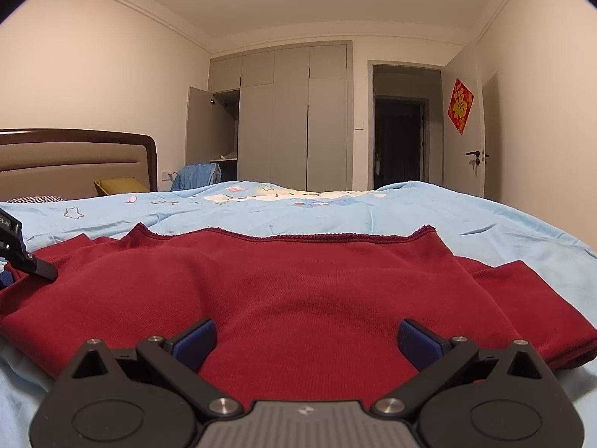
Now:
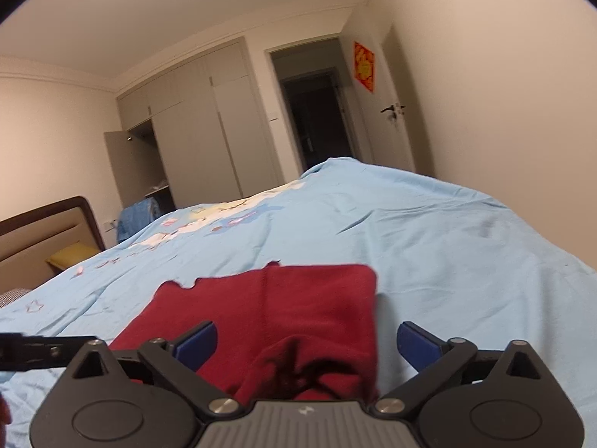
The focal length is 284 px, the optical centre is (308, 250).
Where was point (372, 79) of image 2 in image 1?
[465, 120]
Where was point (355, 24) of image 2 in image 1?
[462, 62]
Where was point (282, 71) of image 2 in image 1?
[378, 86]
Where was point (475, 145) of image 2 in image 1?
[546, 212]
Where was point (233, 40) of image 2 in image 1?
[341, 41]
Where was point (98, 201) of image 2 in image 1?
[163, 149]
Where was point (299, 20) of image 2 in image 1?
[408, 43]
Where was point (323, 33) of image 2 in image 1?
[428, 62]
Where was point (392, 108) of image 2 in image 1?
[477, 153]
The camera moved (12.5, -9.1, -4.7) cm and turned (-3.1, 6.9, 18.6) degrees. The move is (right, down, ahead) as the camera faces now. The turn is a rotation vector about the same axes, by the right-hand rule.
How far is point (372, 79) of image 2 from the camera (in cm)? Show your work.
In image 1: (465, 120)
Lens distortion: too large to triangulate
Estimated depth ≈ 219.6 cm
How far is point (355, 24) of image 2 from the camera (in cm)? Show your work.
In image 1: (462, 62)
Lens distortion: too large to triangulate
Estimated depth ≈ 197.6 cm
